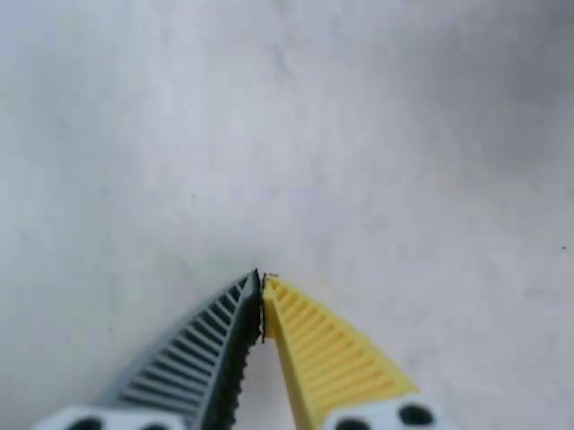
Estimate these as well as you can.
What's the camera depth reading for point (116, 204), in millimeters? Answer: Depth: 149 mm.
What distance is point (456, 151) from the camera at, in millimeters? Answer: Maybe 139 mm.
i need the depth for point (389, 274)
Give it in millimeters. Answer: Its depth is about 137 mm.
Let me know the depth of point (39, 19). Give it in millimeters. Answer: Approximately 160 mm.
which is nearer, point (561, 314) or point (126, 104) Answer: The nearer one is point (561, 314).
please estimate depth for point (9, 402)
Give it in millimeters. Answer: It's 147 mm away.
Say how far point (561, 314) is from point (456, 151). Give it in millimeters. Answer: Around 62 mm.
How far are point (9, 402) and point (39, 19) from each other, in millimeters? Answer: Roughly 147 mm in a straight line.
